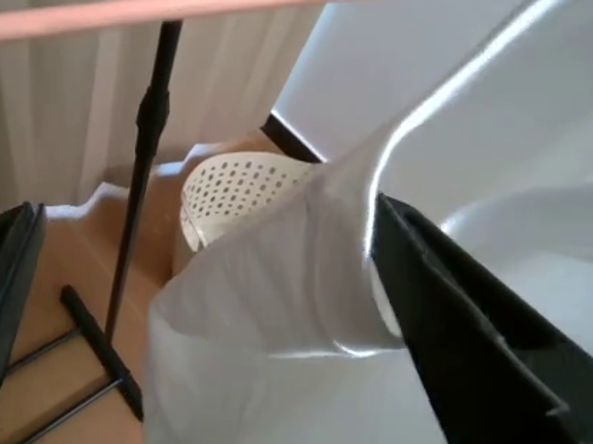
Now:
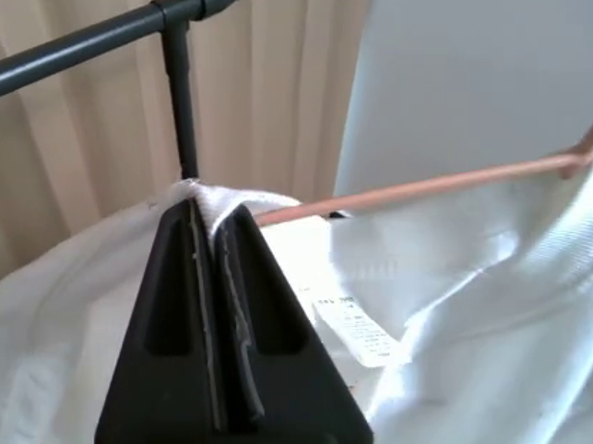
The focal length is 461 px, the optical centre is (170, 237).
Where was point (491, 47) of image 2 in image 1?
out of view
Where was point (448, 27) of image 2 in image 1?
out of view
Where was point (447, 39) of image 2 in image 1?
out of view
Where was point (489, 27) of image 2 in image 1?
out of view
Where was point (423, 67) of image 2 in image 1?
out of view
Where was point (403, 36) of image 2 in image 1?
out of view
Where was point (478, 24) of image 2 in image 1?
out of view
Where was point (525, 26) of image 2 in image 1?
out of view
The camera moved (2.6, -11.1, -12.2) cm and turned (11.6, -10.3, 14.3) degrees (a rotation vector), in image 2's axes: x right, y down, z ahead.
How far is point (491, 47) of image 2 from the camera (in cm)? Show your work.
Same point in image 1: out of view, so can't triangulate
Depth by eye ≈ 81.8 cm
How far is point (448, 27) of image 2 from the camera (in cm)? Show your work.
Same point in image 1: out of view, so can't triangulate
Depth by eye ≈ 84.8 cm
